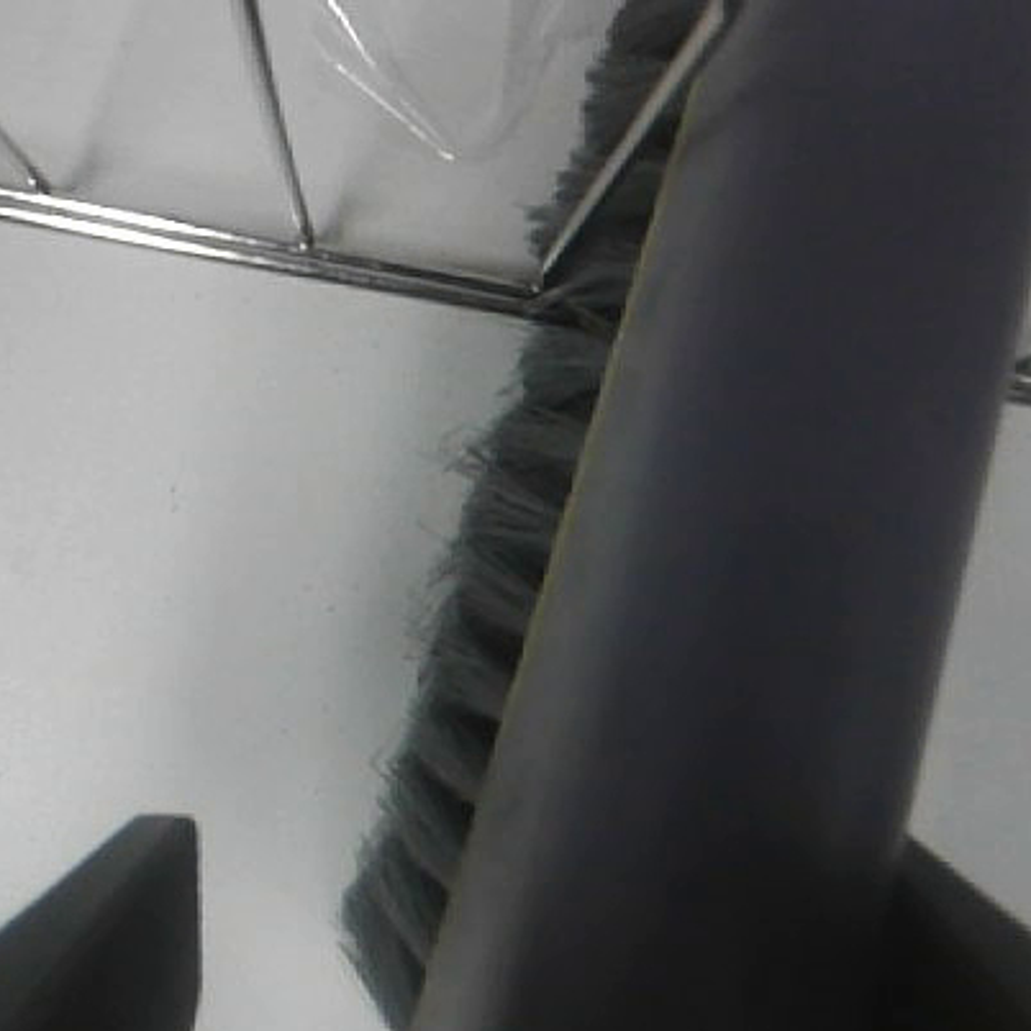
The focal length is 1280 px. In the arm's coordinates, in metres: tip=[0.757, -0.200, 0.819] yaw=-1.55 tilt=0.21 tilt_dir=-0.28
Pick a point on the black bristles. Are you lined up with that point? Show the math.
Black bristles: pixel (475, 645)
Spot straight below the gripper: (506, 904)
Error right in the picture ≈ 0.002 m
Error up in the picture ≈ 0.007 m
Picture right, in the arm's axes = (cos(yaw), sin(yaw)) = (cos(-1.55), sin(-1.55)) = (0.021, -1.000)
Picture up, in the arm's axes = (-sin(yaw), cos(yaw)) = (1.000, 0.021)
Move = error right × picture right + error up × picture up = 0.002 × (0.021, -1.000) + 0.007 × (1.000, 0.021) = (0.007, -0.002) m
Target = tip + move = (0.757, -0.200) + (0.007, -0.002) = (0.764, -0.202) m
Length of the move = √(0.007² + (-0.002)²) = 0.007 m
Lined up (within 0.02 m)? 0.007 < 0.02, so yes
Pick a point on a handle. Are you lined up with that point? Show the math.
Handle: pixel (760, 645)
Spot straight below the gripper: (506, 904)
Error right in the picture ≈ 0.018 m
Error up in the picture ≈ 0.029 m
Picture right, in the arm's axes = (cos(yaw), sin(yaw)) = (cos(-1.55), sin(-1.55)) = (0.021, -1.000)
Picture up, in the arm's axes = (-sin(yaw), cos(yaw)) = (1.000, 0.021)
Move = error right × picture right + error up × picture up = 0.018 × (0.021, -1.000) + 0.029 × (1.000, 0.021) = (0.029, -0.017) m
Target = tip + move = (0.757, -0.200) + (0.029, -0.017) = (0.786, -0.217) m
Length of the move = √(0.029² + (-0.017)²) = 0.034 m
Lined up (within 0.02 m)? 0.034 ≥ 0.02, so no
